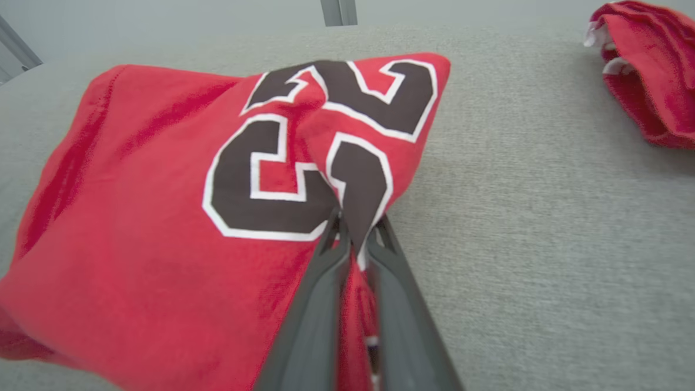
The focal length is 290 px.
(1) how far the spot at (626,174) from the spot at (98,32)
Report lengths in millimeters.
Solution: Approx. 1137 mm.
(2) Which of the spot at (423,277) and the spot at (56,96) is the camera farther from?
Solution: The spot at (56,96).
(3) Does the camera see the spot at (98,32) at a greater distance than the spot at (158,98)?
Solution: Yes.
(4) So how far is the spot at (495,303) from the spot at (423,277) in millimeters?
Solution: Approx. 33 mm.
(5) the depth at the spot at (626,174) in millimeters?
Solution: Approx. 155 mm.
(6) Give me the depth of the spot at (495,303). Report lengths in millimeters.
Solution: Approx. 129 mm.
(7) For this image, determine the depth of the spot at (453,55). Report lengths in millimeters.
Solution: Approx. 253 mm.
